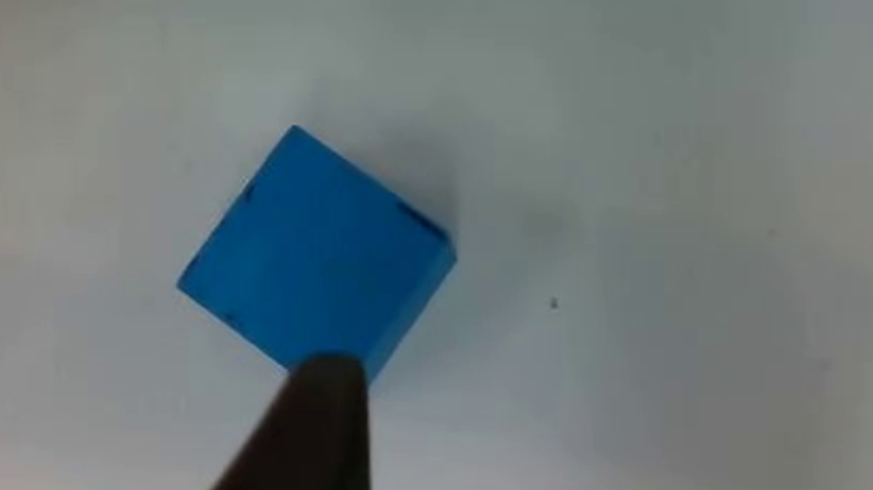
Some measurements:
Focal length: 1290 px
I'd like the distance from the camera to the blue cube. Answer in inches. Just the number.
12.8
